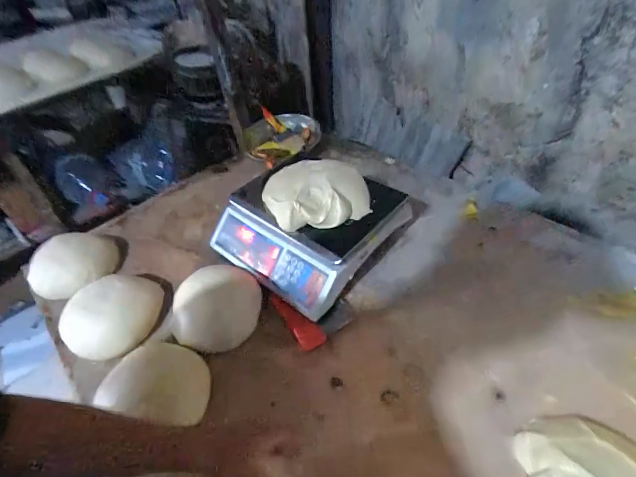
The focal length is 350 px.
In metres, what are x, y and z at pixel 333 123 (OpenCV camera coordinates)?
(0.088, -0.643, 1.951)

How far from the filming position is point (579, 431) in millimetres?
453

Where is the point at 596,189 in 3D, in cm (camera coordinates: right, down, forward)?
(87.5, -15.4, 109.8)

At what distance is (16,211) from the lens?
1.728 metres

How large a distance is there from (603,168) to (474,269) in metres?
0.716

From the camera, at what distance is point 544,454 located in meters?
0.445

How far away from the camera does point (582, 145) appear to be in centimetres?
107.5

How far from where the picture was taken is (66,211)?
1829 millimetres

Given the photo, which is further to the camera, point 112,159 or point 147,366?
point 112,159

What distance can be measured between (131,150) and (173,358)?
1429mm

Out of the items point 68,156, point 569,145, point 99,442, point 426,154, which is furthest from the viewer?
point 68,156

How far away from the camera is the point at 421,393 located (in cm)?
55.2

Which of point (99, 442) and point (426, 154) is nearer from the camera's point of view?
point (99, 442)

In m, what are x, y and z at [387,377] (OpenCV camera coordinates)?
(0.114, 0.229, 0.575)

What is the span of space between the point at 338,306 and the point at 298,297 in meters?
0.078

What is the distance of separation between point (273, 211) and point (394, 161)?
0.461 m

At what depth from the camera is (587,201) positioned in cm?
114.7

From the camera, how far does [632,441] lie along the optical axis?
0.473 metres

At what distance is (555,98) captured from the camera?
1.081 m

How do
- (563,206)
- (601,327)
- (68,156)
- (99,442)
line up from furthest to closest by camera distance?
(68,156), (563,206), (601,327), (99,442)

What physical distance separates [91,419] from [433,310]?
1.766ft

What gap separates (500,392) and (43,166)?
2.114 meters

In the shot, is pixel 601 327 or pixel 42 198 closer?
pixel 601 327
